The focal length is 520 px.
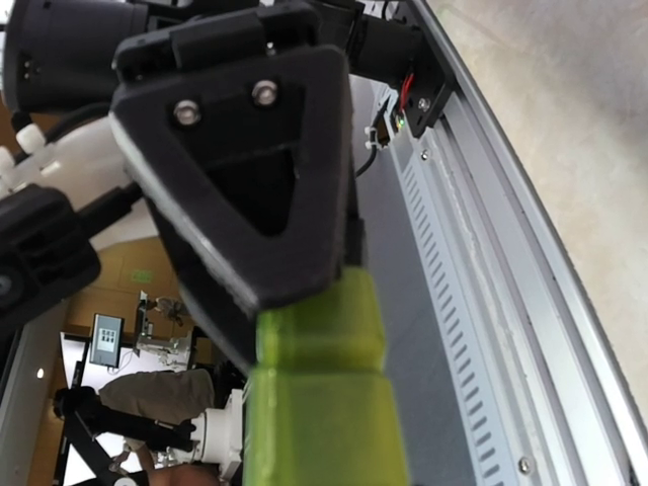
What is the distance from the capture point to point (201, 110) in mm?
124

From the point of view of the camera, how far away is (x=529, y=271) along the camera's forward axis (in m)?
0.30

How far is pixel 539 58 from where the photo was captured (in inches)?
12.46

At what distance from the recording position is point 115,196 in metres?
0.16

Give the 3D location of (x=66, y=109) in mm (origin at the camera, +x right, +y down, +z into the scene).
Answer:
(-108, -57, 204)

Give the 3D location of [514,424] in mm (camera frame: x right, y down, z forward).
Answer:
(115, 107, 283)

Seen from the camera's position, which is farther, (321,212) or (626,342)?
(626,342)

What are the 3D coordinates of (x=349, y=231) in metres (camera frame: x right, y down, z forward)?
(0.011, -0.004, 0.177)

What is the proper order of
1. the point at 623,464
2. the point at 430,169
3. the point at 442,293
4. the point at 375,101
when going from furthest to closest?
the point at 375,101
the point at 430,169
the point at 442,293
the point at 623,464

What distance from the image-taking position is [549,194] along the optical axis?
11.50 inches

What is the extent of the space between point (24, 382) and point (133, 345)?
1489 mm

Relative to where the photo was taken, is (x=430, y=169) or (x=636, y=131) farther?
(x=430, y=169)

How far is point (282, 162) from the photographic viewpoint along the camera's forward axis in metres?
0.14

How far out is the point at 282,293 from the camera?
91 millimetres

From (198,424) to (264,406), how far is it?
96.5 cm

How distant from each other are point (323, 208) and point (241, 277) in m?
0.02

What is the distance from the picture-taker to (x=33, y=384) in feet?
13.53

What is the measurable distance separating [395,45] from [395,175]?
0.420 feet

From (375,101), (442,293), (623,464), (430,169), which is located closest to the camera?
(623,464)

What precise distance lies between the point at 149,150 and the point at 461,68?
36.5 centimetres

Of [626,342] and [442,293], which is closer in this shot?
[626,342]

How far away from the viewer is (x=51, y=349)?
4545mm
